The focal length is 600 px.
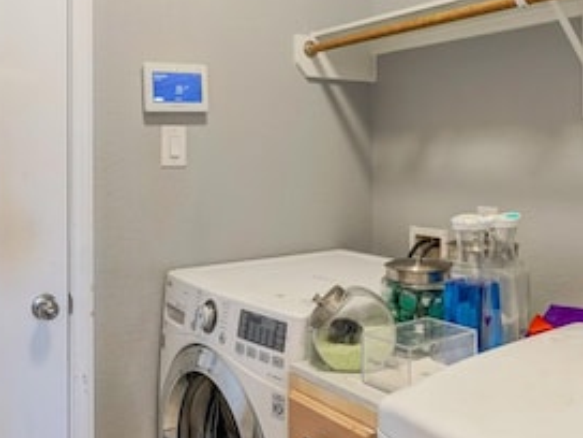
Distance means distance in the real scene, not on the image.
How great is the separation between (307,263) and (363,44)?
0.78 meters

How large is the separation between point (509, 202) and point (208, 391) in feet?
3.33

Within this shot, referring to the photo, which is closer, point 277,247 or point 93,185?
point 93,185

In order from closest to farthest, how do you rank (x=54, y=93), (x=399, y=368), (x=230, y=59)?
(x=399, y=368) < (x=54, y=93) < (x=230, y=59)

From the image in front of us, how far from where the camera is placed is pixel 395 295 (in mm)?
1405

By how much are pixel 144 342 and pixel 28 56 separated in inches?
34.4

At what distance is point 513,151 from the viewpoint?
5.86 feet

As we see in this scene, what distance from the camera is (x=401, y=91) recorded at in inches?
83.2

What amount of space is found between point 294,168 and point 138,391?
0.86 m

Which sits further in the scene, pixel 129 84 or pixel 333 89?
pixel 333 89

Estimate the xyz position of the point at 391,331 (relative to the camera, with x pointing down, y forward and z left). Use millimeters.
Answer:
(213, 1218, -189)

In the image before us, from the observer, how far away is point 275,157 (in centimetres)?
200

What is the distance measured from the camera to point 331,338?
1248 mm

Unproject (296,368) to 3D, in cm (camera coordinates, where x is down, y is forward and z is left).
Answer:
(30, 129, 0)

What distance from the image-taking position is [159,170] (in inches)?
69.1

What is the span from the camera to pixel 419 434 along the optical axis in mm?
903

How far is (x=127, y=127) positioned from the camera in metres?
1.68

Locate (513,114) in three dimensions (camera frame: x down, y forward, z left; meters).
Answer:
(-0.31, 1.77, -0.64)

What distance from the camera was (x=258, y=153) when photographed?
1.96 meters

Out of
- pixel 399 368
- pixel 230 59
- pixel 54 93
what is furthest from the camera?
pixel 230 59

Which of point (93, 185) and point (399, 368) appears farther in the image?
point (93, 185)

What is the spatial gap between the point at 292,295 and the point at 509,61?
944 millimetres

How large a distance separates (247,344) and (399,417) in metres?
0.56
